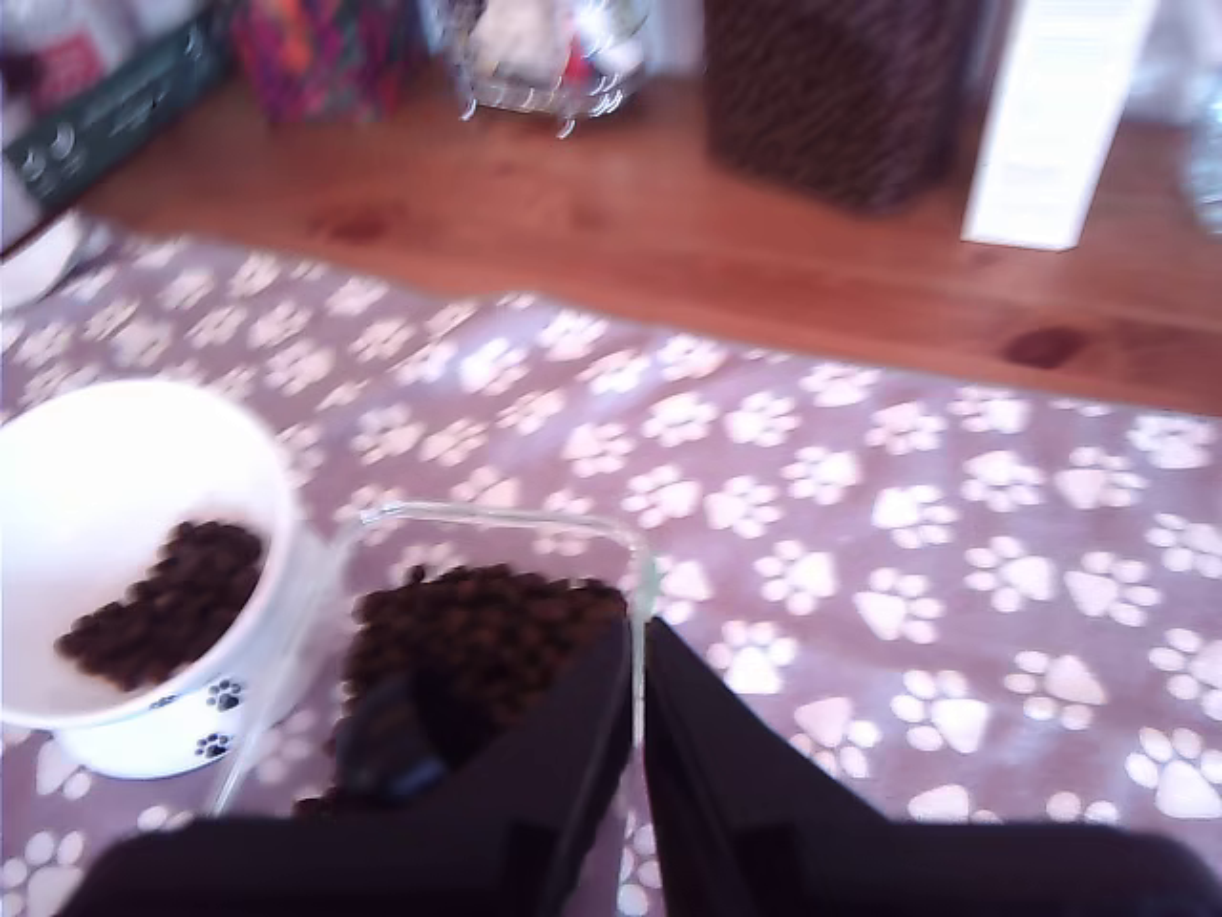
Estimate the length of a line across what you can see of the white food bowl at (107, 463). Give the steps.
Real span ≈ 15.0 cm
Edges: (162, 381), (162, 774)
Apparent span = 774 - 381 = 393 px
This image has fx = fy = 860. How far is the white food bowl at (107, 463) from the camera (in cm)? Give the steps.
Depth = focal length · real span / apparent span = 860 · 15.0 / 393 = 32.8 cm
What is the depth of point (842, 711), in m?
0.317
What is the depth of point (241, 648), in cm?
30.7
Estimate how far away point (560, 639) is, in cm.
29.8
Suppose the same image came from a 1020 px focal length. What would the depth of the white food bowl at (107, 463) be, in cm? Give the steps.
Depth = focal length · real span / apparent span = 1020 · 15.0 / 393 = 38.9 cm
